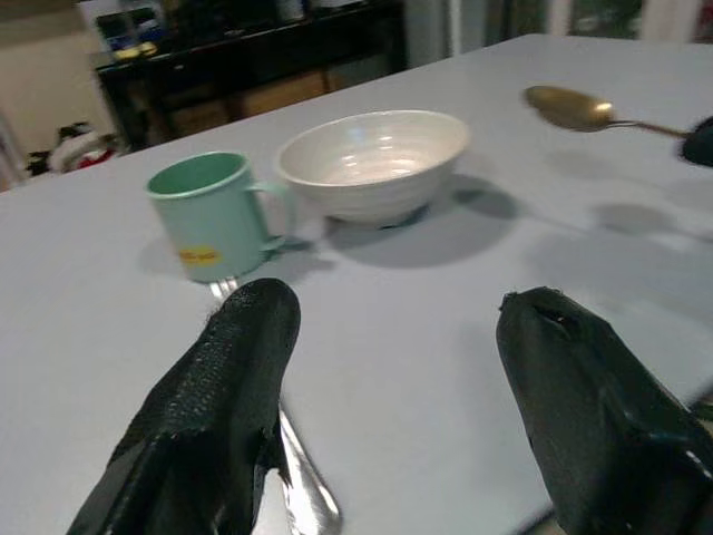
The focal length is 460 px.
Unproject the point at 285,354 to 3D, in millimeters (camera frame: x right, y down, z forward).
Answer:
(-15, 17, 95)

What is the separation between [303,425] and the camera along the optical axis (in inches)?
9.21

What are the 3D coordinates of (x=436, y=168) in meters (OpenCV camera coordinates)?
(0.054, -0.073, 0.318)

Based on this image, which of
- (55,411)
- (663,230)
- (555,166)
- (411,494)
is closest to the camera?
(411,494)

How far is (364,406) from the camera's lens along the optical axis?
0.238 meters

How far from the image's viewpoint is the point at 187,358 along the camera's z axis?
0.225ft

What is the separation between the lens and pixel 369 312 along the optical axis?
11.63 inches

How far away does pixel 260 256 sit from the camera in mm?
352

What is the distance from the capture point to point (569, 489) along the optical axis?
7.2 cm

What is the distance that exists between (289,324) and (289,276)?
0.247m

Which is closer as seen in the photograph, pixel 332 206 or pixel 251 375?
pixel 251 375

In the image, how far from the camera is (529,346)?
86 mm

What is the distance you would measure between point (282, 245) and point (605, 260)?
0.789 ft

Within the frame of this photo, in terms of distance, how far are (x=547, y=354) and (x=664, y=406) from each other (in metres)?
0.020

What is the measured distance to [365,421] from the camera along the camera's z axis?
23.0 centimetres

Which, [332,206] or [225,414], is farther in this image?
[332,206]

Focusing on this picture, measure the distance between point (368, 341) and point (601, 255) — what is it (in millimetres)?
171

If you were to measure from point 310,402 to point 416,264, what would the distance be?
13.2 cm

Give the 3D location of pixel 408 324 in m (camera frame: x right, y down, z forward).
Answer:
(0.030, 0.033, 0.281)

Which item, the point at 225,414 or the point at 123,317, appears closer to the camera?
the point at 225,414

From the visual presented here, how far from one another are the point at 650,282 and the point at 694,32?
1.052 metres

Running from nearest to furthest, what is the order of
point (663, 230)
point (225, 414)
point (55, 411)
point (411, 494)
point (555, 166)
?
point (225, 414) < point (411, 494) < point (55, 411) < point (663, 230) < point (555, 166)

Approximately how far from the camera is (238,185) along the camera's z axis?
31.4 cm
